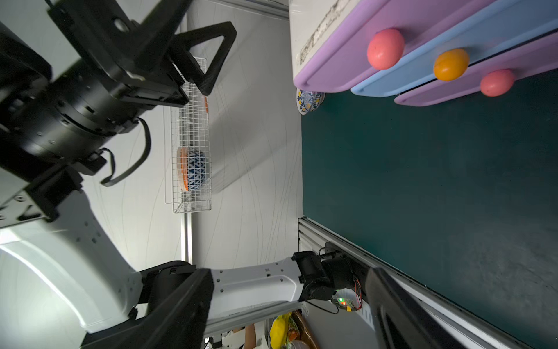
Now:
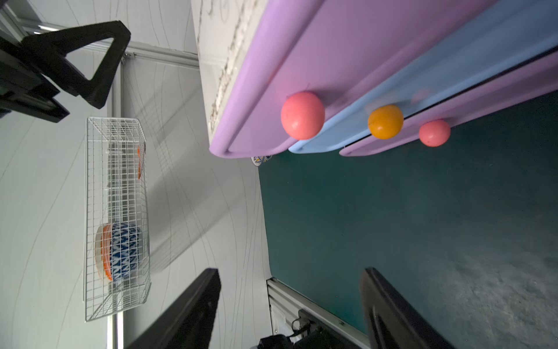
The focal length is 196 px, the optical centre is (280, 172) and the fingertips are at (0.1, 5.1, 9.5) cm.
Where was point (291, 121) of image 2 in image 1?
[377, 52]
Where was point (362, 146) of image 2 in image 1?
[418, 94]
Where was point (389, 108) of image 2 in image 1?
[456, 52]
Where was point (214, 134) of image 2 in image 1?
[303, 65]
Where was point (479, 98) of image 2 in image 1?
[552, 45]
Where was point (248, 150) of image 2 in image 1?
[322, 85]
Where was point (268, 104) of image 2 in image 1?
[358, 39]
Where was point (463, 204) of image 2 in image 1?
[507, 156]
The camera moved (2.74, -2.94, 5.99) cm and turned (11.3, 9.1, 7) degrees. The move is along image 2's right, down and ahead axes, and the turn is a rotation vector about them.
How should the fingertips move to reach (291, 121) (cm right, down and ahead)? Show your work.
In image 1: (377, 52)
Lens distortion: small
Without the rotation = (377, 52) rotated by (-11.3, -9.1, -7) degrees = (323, 97)
Parallax in x = 323 − 291 = 32 px
Pixels from centre = 323 − 280 = 43 px
Depth = (focal length × move right − pixels from centre × move ahead) ÷ parallax = (196 × 2.74 − 43 × 5.99) ÷ 32 = (537.04 − 257.57) ÷ 32 = 279.47 ÷ 32 = 8.7 cm
Right of the camera ≈ 0.5 cm
Down from the camera ≈ -2.1 cm
From the fingertips = (right, down, depth) − fingertips = (0.5, -2.1, 8.7) − (0.1, 5.1, 9.5) = (0.4, -7.2, -0.8) cm
Would closing now pinch that exact spot? no
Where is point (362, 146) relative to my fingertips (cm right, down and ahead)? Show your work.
In image 1: (418, 94)
Lens distortion: small, but non-square pixels can throw off triangulation
Depth ≈ 21.1 cm
Right of the camera ≈ 8.8 cm
Down from the camera ≈ -2.6 cm
From the fingertips = (right, down, depth) − fingertips = (8.8, -2.6, 21.1) − (0.1, 5.1, 9.5) = (8.7, -7.7, 11.6) cm
Would closing now pinch that exact spot? no
